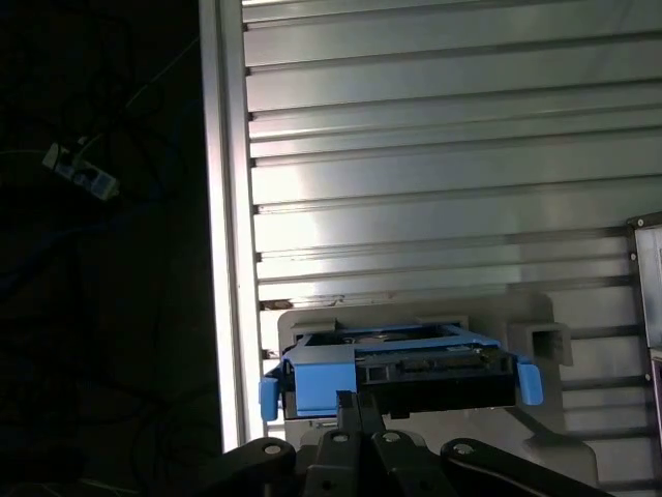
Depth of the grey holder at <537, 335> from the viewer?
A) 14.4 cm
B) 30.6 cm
B) 30.6 cm
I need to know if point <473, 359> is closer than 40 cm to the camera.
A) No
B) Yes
B) Yes
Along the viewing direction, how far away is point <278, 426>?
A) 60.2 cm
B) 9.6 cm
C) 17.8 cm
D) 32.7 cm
D) 32.7 cm
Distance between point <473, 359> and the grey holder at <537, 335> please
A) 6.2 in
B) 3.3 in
A) 6.2 in
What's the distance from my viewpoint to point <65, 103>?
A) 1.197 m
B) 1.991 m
A) 1.197 m
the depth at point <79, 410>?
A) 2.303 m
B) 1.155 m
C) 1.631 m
B) 1.155 m
